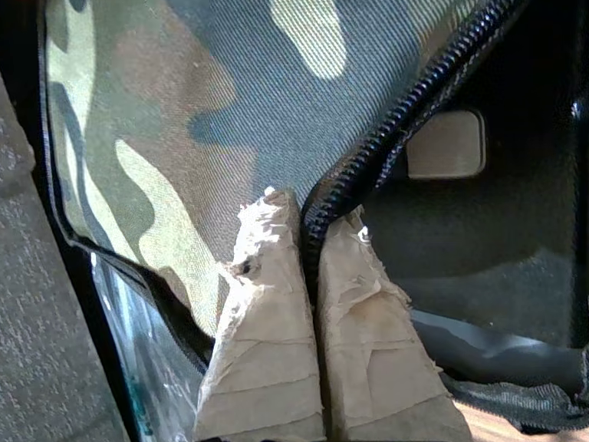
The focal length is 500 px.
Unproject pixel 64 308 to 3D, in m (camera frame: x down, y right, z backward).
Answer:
(0.121, -0.320, -0.662)

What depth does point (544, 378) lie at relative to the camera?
0.20 m

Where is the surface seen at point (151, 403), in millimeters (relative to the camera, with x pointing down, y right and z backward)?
(260, -204, -685)

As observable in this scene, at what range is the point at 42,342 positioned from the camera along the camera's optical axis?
25.28 inches

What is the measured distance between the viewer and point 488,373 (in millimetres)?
216

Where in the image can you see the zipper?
(381, 142)

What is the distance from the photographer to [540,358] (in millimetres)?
201

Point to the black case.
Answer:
(458, 249)

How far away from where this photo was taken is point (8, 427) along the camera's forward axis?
614 mm

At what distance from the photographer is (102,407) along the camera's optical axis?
2.334ft

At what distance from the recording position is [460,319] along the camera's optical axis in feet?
0.71

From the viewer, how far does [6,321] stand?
0.61 m

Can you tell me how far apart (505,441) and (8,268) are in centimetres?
58.4

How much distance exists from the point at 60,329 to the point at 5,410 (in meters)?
0.12
